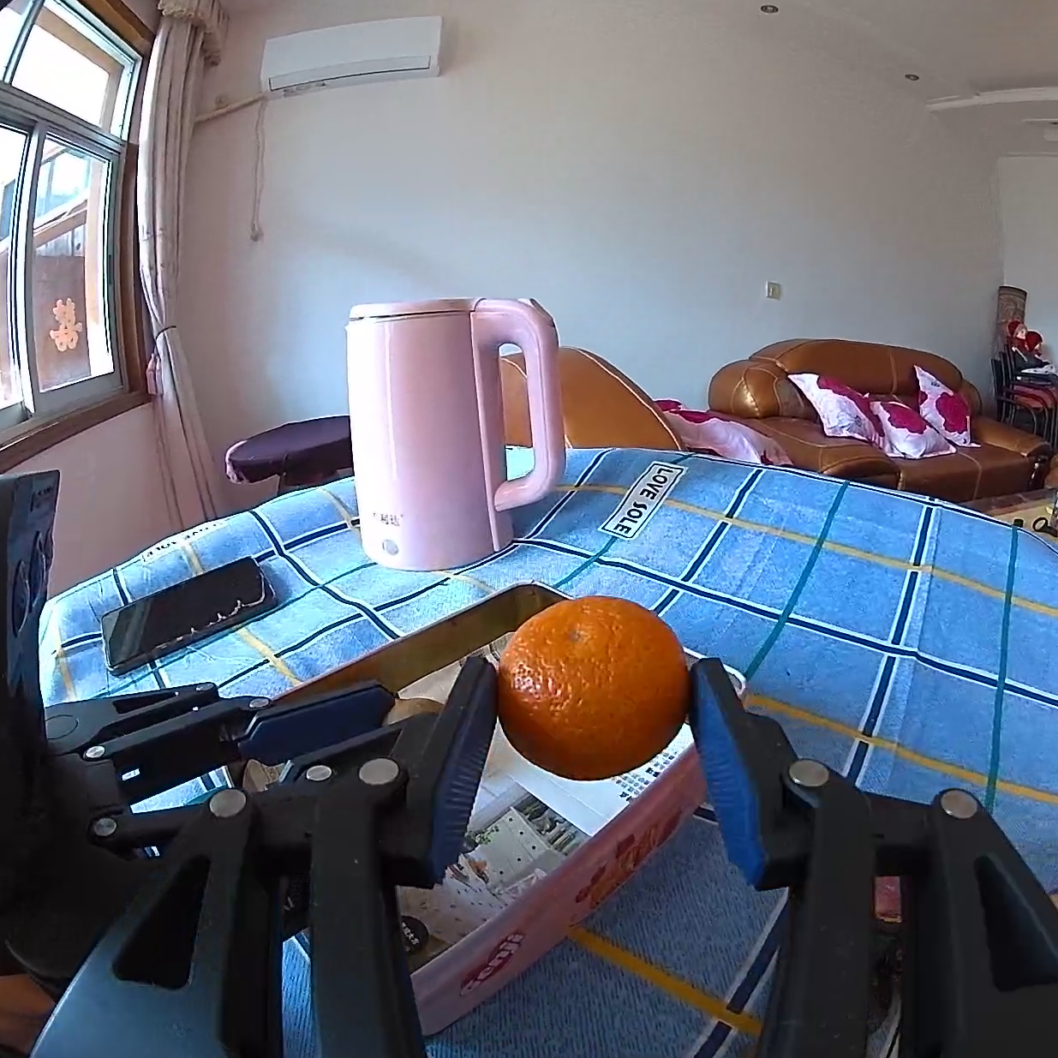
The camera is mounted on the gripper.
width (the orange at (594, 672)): 42 millimeters.
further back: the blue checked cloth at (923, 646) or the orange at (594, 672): The blue checked cloth.
